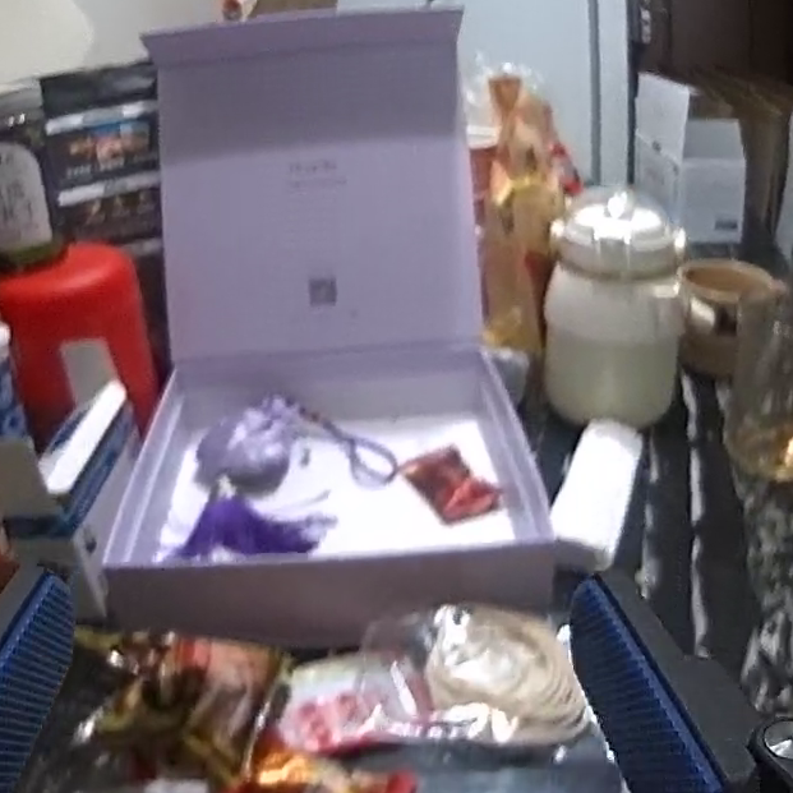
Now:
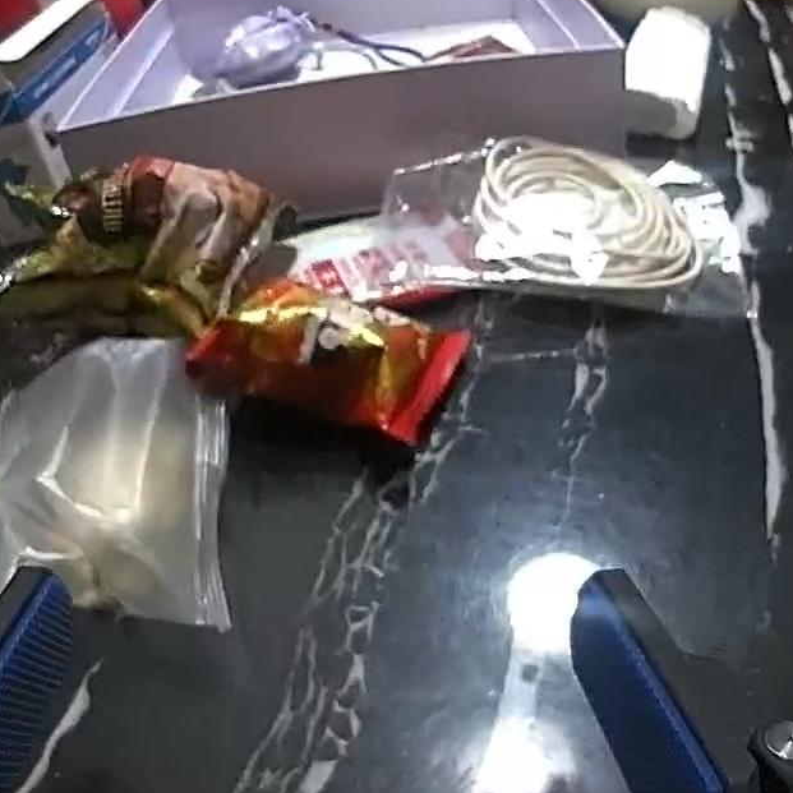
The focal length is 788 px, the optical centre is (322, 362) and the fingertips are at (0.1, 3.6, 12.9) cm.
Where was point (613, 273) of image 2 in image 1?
[522, 732]
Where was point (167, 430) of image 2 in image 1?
out of view
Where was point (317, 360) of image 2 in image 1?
out of view
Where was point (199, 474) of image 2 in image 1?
out of view
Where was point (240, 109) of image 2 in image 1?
[254, 573]
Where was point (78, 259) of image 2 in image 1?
[141, 720]
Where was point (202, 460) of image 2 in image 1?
out of view
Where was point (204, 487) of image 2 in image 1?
out of view
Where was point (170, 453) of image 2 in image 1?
out of view
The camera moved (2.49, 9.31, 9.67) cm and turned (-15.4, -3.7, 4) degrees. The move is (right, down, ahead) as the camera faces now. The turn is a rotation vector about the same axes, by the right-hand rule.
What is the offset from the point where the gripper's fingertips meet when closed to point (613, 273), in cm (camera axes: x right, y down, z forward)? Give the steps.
Same point in image 1: (522, 732)
Lens distortion: too large to triangulate
Depth ≈ 23.2 cm
Right of the camera ≈ 9.1 cm
Down from the camera ≈ -2.8 cm
From the fingertips = (right, down, depth) − fingertips = (9.1, -2.8, 23.2) − (0.1, 3.6, 12.9) = (9.0, -6.4, 10.3) cm
Between the fingers? no
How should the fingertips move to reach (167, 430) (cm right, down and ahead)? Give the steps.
Same point in image 1: out of view, so can't triangulate
Depth ≈ 19.4 cm
Right of the camera = (x − centre x) × depth ÷ focal length = (167 − 322) × 19.4 ÷ 788 = -3.8 cm
Down from the camera = (y − centre y) × depth ÷ focal length = (430 − 362) × 19.4 ÷ 788 = 1.7 cm
From the fingertips = (right, down, depth) − fingertips = (-3.8, 1.7, 19.4) − (0.1, 3.6, 12.9) = (-3.9, -1.9, 6.5) cm
Between the fingers? no
